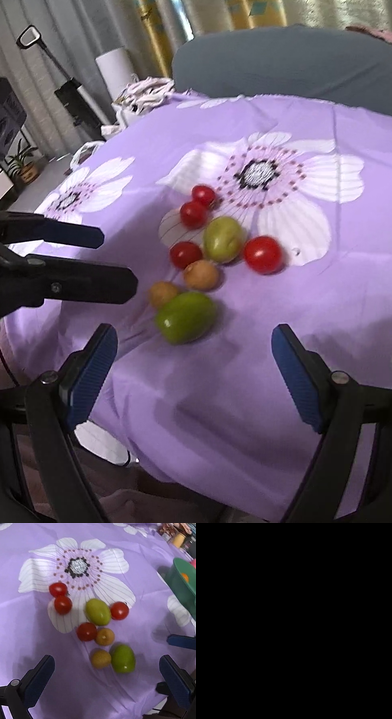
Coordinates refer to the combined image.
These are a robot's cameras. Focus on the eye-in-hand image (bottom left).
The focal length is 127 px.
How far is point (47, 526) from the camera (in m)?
0.285
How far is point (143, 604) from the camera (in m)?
0.242
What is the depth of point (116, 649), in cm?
16.5
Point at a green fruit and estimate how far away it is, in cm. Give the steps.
Pixel: (98, 612)
Edges: (88, 600), (107, 624)
Apparent size = √((107 − 88)² + (624 − 600)²) = 31 px
Real size ≈ 4.5 cm
Depth = focal length × real size / apparent size = 127 × 4.5 / 31 = 18.4 cm
